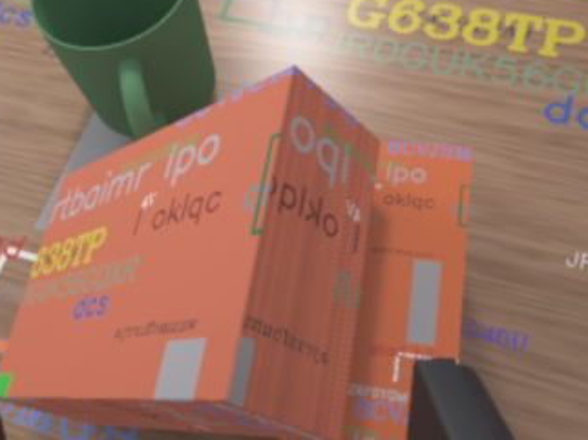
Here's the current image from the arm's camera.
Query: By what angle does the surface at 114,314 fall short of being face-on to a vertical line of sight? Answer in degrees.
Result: approximately 36 deg
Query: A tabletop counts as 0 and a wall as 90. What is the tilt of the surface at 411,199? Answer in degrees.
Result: approximately 0 deg
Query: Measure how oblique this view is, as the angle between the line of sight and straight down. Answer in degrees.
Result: approximately 28 deg
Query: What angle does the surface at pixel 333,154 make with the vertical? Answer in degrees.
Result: approximately 36 deg
